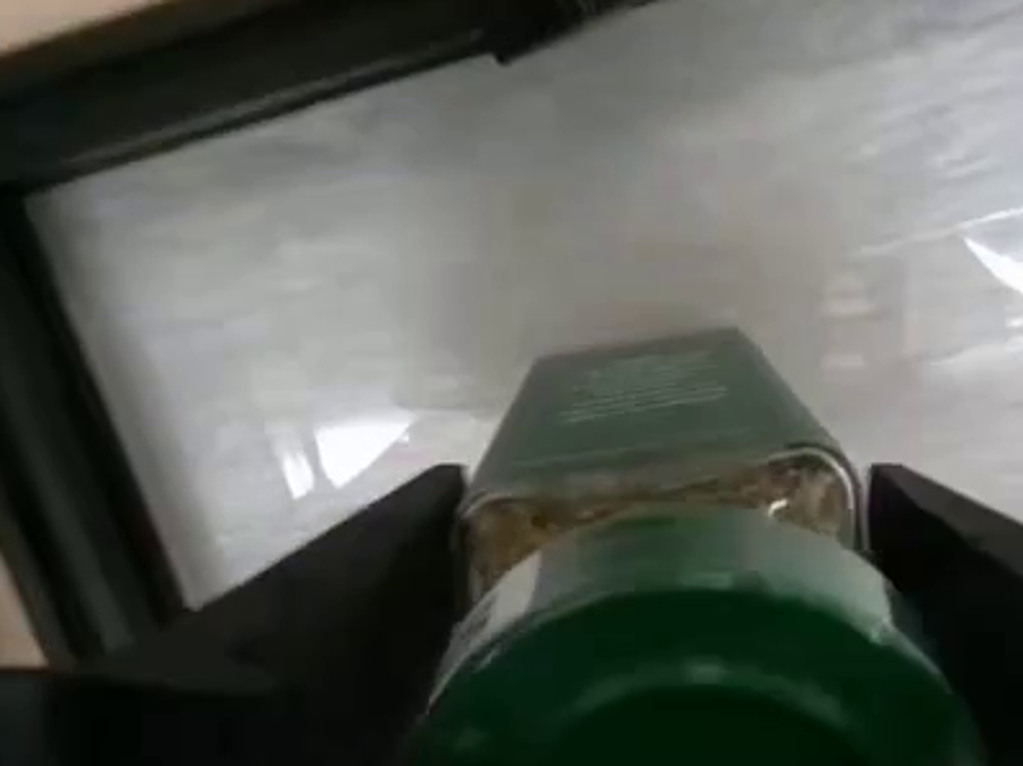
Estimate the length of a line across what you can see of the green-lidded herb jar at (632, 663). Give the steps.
Physical span ≈ 3.6 cm
Edge pixels: (445, 663), (931, 663)
Apparent span = 931 - 445 = 486 px
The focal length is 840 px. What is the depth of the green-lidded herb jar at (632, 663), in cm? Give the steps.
Distance from the camera = focal length · physical span / apparent span = 840 · 3.6 / 486 = 6.2 cm
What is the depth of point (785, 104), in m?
0.154
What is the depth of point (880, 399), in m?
0.165
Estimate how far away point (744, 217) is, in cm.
15.9
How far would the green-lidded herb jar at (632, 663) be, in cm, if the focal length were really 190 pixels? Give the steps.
Distance from the camera = focal length · physical span / apparent span = 190 · 3.6 / 486 = 1.4 cm
